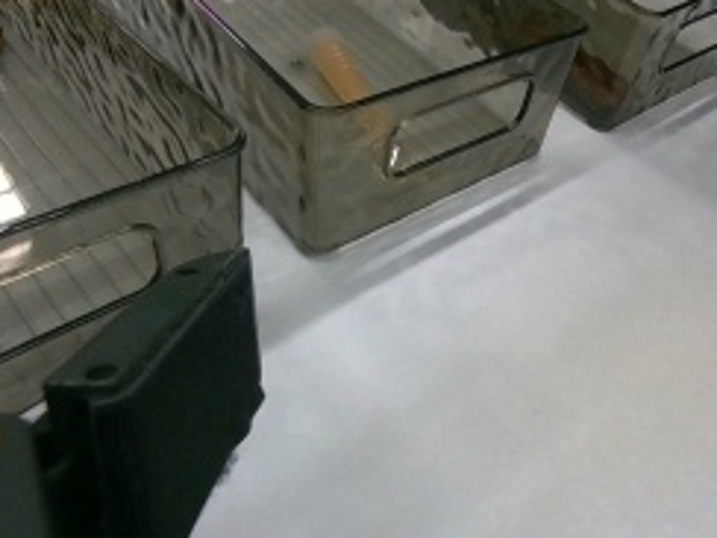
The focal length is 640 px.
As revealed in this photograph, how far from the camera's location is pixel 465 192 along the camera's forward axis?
0.31 meters

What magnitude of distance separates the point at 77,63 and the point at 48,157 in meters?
0.04

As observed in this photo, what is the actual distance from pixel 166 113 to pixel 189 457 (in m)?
0.19

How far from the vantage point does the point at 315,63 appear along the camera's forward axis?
361 millimetres

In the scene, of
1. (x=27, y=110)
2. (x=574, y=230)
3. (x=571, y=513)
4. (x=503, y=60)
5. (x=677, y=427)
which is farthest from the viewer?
(x=27, y=110)

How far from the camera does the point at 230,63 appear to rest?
25.6cm

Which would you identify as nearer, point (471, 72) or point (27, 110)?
point (471, 72)

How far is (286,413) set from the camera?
22.8cm

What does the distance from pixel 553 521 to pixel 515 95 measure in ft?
0.63

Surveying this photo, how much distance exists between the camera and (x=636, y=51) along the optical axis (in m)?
0.32

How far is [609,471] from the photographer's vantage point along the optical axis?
0.717ft

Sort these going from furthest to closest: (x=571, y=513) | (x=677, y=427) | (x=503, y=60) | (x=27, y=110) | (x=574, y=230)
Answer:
(x=27, y=110), (x=574, y=230), (x=503, y=60), (x=677, y=427), (x=571, y=513)

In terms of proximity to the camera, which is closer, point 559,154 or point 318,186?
point 318,186

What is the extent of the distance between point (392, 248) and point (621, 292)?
0.10 m

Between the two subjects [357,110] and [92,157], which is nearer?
[357,110]

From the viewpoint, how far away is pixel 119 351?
0.239 feet

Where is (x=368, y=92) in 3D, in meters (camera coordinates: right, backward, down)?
(0.006, -0.351, -0.097)

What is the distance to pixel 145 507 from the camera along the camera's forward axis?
7.0 centimetres

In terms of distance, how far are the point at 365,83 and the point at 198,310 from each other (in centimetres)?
29.0

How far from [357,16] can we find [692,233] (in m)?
0.25

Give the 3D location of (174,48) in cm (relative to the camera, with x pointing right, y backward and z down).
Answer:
(-8.2, -29.9, -10.0)

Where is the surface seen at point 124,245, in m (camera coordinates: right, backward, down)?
(-0.091, -0.269, -0.010)

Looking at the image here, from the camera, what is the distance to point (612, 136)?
0.35m
